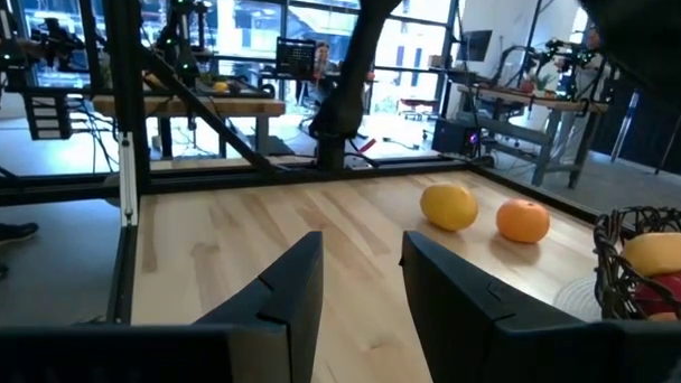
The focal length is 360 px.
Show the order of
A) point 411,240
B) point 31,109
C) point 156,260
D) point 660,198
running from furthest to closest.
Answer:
1. point 660,198
2. point 31,109
3. point 156,260
4. point 411,240

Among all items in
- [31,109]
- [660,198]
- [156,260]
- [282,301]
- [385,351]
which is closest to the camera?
[282,301]

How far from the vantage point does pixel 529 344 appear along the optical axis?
0.164 feet

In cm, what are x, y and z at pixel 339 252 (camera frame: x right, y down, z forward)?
(-0.1, 8.2, 49.4)

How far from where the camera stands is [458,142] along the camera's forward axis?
3725 mm

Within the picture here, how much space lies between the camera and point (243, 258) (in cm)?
46.1

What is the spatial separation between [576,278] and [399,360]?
0.306 meters

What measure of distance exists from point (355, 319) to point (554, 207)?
556 millimetres

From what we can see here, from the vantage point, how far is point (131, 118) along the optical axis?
1.809 ft

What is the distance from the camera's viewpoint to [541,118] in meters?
3.566

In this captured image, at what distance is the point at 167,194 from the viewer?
0.616 metres

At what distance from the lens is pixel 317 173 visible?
734 mm

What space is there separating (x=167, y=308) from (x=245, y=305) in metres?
0.348

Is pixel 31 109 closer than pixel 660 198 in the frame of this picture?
Yes

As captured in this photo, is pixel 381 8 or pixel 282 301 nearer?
pixel 282 301

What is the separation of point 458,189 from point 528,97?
2.988 meters

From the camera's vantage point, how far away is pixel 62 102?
1388 millimetres

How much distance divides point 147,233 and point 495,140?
12.801ft

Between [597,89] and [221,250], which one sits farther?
[597,89]

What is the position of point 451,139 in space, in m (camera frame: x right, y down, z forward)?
(1.139, -0.532, 3.757)

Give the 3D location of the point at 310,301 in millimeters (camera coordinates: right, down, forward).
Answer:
(-6, 24, 80)

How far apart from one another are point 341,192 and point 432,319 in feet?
2.022

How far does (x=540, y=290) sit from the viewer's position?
0.450 m
